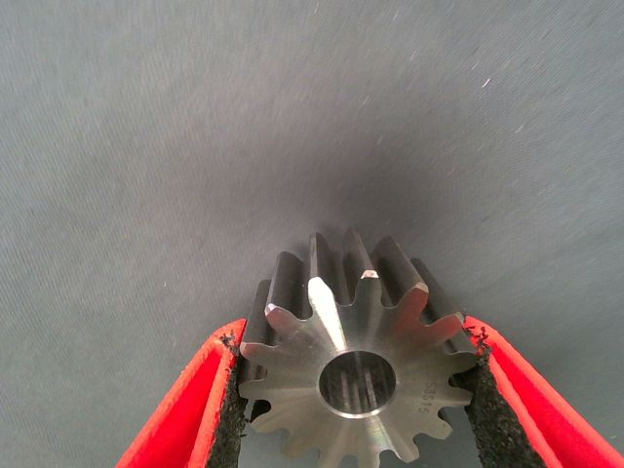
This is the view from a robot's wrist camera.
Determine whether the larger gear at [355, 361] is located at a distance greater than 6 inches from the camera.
no
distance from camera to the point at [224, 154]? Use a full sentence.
The estimated depth of the point at [224, 154] from the camera is 4.1 inches.
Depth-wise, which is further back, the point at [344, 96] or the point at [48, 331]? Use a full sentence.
Comparing the point at [344, 96] with the point at [48, 331], the object at greater depth is the point at [48, 331].
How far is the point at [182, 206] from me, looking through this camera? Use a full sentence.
From the viewpoint of this photo, the point at [182, 206] is 4.3 inches away.
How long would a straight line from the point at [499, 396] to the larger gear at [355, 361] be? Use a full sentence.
The actual distance between the point at [499, 396] and the larger gear at [355, 361] is close to 1.1 inches.
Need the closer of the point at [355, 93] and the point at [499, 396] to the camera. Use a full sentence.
In the depth comparison of the point at [355, 93] and the point at [499, 396], the closer one is the point at [499, 396].
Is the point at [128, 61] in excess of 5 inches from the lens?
no
